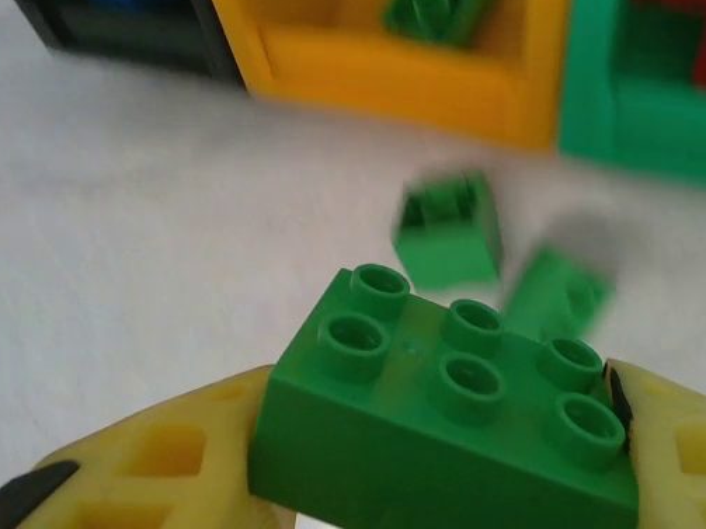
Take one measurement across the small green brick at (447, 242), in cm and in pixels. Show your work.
Physical size ≈ 3.8 cm
Endpoints: (437, 178), (454, 285)
Size in the image = sqrt((454 - 437)^2 + (285 - 178)^2) = 108 px
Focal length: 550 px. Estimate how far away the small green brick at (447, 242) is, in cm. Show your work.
Depth = focal length * physical size / size in the image = 550 * 3.8 / 108 = 19.4 cm
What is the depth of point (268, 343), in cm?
23.5
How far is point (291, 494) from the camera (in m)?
0.067
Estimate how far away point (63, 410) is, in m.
0.269
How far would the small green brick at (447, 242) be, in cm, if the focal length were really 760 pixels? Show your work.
Depth = focal length * physical size / size in the image = 760 * 3.8 / 108 = 26.7 cm
